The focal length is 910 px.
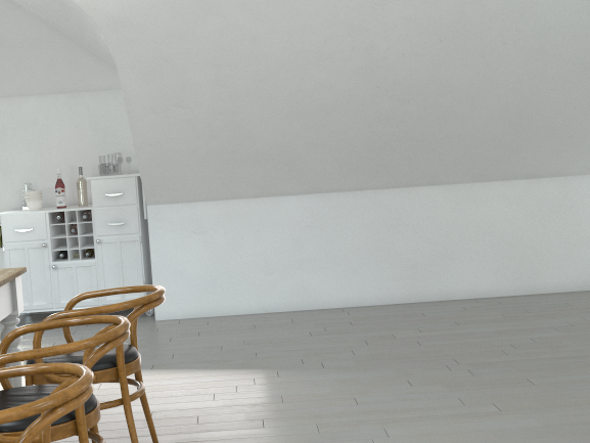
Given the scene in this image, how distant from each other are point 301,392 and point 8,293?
1.61m

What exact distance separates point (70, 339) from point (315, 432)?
3.85 ft

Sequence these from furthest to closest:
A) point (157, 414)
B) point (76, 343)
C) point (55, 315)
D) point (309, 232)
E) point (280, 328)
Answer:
point (309, 232), point (280, 328), point (157, 414), point (55, 315), point (76, 343)

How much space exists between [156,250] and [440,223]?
2.22 m

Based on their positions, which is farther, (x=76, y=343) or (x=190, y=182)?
(x=190, y=182)

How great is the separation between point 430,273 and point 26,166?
11.5ft

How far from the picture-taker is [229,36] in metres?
5.51

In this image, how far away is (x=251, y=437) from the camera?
4.06 metres

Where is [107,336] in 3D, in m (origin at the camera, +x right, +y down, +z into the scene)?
(-0.60, 0.37, 2.87)

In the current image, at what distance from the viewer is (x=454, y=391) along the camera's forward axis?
4.63 meters

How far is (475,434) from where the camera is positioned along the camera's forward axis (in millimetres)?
3949

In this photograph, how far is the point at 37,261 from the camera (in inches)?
283

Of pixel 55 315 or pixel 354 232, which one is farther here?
pixel 354 232

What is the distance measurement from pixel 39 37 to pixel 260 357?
3289 mm

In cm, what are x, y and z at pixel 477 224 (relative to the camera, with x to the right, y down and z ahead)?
(142, 2, 720)

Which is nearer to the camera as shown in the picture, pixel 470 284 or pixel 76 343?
pixel 76 343

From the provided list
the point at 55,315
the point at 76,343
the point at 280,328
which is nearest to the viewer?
the point at 76,343

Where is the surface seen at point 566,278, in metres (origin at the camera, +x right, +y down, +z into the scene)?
(2.13, 0.45, 7.28)

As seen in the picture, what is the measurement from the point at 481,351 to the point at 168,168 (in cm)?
261

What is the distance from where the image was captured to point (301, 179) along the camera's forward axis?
6898mm

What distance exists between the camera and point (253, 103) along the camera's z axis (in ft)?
20.0

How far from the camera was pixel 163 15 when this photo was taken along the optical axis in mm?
5311

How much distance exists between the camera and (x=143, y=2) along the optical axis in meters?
5.21
